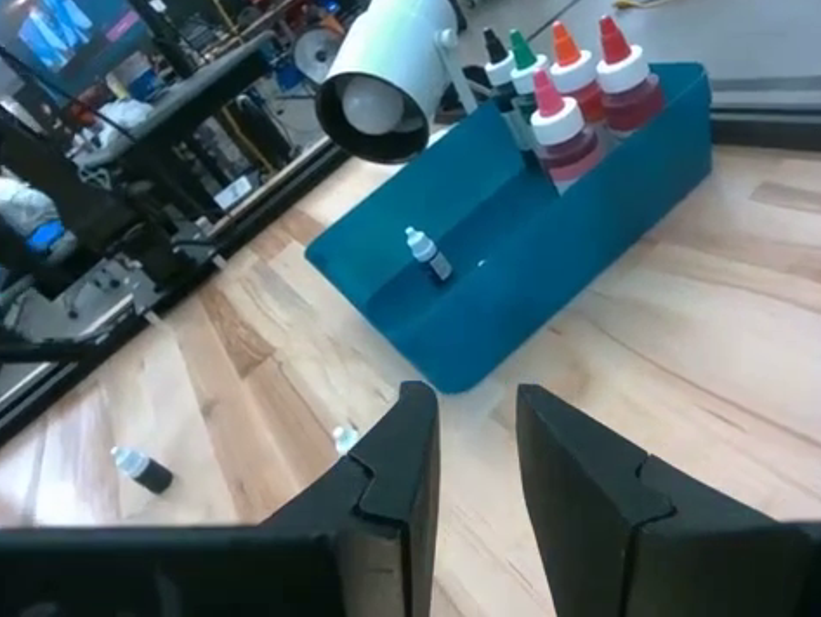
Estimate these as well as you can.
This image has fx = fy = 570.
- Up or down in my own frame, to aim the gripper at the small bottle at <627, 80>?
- Up.
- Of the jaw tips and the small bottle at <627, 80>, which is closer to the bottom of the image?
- The jaw tips.
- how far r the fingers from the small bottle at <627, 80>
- 28.1 cm.
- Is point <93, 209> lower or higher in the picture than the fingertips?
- Higher.
